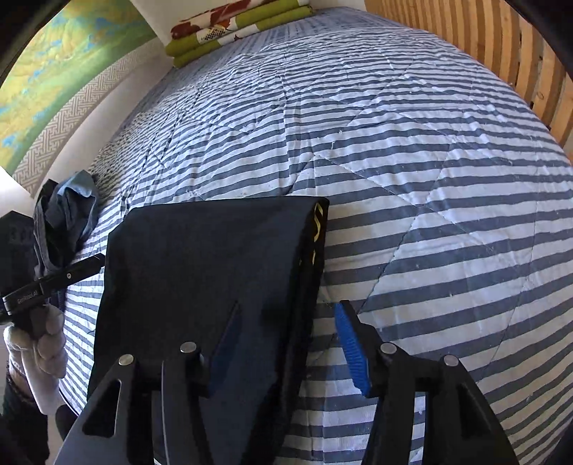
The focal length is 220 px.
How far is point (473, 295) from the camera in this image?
4.06 inches

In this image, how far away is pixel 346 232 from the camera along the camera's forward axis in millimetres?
153

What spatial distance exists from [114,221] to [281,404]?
37.9 cm

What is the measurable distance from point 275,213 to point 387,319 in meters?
0.103

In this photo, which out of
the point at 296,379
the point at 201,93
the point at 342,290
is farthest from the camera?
the point at 201,93

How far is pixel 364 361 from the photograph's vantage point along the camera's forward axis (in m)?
0.070

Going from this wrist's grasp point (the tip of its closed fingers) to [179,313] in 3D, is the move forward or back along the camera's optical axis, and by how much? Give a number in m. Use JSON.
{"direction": "forward", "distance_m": 0.025}

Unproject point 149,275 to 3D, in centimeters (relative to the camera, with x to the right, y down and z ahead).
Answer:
(-12.9, 2.7, 17.7)

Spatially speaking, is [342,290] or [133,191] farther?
[133,191]

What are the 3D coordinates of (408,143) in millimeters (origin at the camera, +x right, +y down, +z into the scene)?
(112, -95, 165)

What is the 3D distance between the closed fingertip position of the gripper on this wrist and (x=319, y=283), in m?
0.027

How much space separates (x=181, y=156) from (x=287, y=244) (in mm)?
252

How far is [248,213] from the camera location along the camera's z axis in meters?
0.163

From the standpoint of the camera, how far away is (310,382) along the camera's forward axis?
11.9 centimetres

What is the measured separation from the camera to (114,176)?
15.80 inches

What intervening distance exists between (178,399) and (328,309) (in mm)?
106

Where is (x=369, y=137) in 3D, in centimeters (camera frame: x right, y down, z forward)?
(7.9, -10.5, 18.2)

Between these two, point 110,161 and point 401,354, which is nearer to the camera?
point 401,354

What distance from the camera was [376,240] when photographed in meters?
0.142

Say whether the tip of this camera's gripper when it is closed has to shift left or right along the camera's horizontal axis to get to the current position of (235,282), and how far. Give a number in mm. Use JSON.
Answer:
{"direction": "left", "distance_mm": 36}

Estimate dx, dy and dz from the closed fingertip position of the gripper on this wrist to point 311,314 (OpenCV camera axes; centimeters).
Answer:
(1.4, 0.6, 0.3)

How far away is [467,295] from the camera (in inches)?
4.13

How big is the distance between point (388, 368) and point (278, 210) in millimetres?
121

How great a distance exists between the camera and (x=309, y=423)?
0.348 ft

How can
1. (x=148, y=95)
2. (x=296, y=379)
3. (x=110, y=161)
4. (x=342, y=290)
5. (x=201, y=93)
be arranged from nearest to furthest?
(x=296, y=379)
(x=342, y=290)
(x=201, y=93)
(x=110, y=161)
(x=148, y=95)

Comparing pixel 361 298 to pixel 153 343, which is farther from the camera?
pixel 153 343

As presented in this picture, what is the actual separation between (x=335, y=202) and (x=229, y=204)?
0.279 ft
